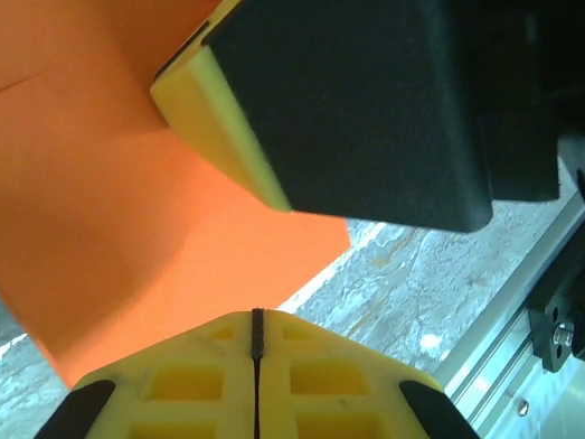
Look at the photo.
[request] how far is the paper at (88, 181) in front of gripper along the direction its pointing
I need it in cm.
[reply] 2.0 cm in the pointing direction.
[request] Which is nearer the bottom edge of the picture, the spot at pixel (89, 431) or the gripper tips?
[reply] The spot at pixel (89, 431) is closer to the bottom edge than the gripper tips.
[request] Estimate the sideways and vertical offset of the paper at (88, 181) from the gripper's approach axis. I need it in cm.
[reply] It's 3.9 cm to the left and 2.6 cm up in the gripper's frame.
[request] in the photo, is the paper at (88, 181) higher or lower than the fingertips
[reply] In the photo, the paper at (88, 181) appears higher than the fingertips.
